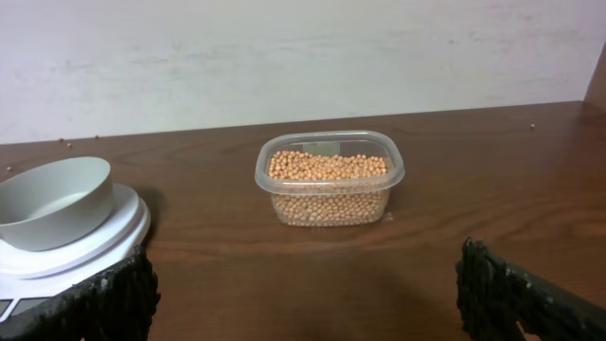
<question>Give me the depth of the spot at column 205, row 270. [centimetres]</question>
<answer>It's 31.3 cm away.</answer>
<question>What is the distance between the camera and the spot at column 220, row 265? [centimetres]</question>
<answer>Around 31.6 cm.</answer>
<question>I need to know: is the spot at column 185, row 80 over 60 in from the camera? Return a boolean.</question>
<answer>false</answer>
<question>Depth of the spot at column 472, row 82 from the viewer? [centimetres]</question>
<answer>It's 58.9 cm away.</answer>
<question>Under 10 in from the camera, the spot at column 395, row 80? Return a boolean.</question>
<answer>false</answer>
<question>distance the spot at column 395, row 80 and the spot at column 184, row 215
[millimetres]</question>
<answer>Estimated: 443 mm.</answer>
